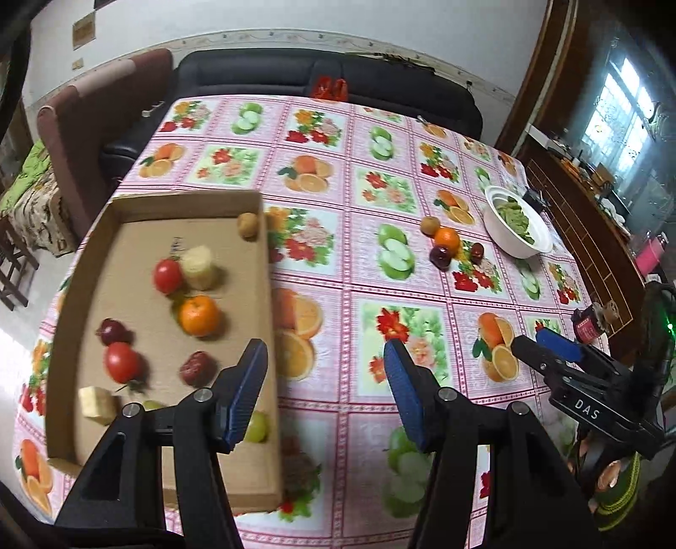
- What depth would a depth sensor at the camera report for the spot at x=478, y=400? [centimetres] Round it.
= 21
- Would you say the spot at x=314, y=457 or the spot at x=308, y=82 is farther from the camera?
= spot at x=308, y=82
- Camera distance of the spot at x=374, y=261? [centimetres] Round it.
= 29
- How far is the spot at x=266, y=196 from me, looking through this camera? [centimetres] Round it.
= 33
- what depth is the spot at x=336, y=480 at
[centimetres] Round it.
= 16
